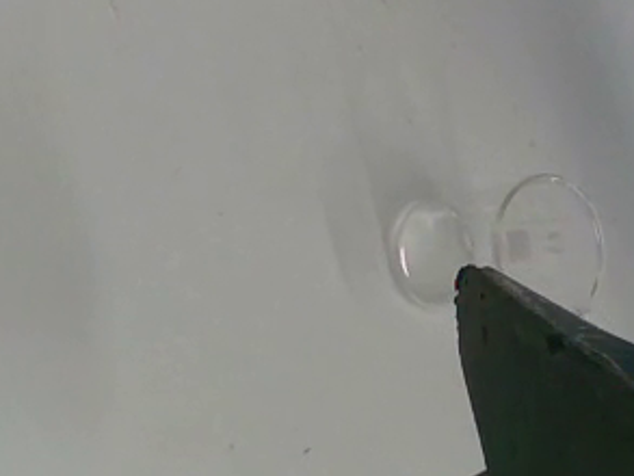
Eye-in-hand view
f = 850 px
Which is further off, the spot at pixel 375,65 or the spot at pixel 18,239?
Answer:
The spot at pixel 375,65
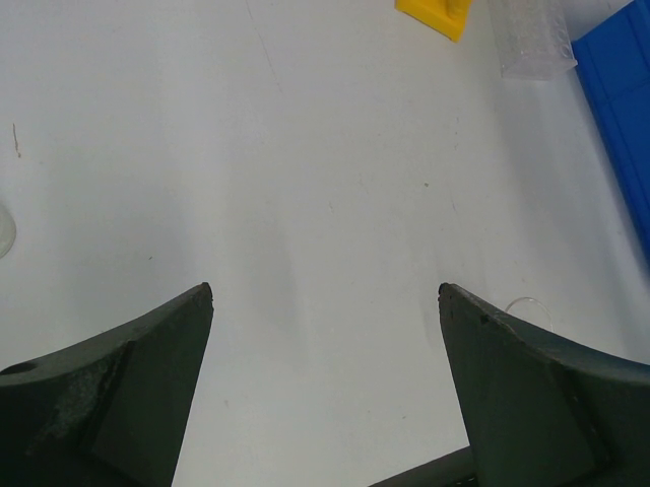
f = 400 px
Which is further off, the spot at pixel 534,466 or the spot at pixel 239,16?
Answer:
The spot at pixel 239,16
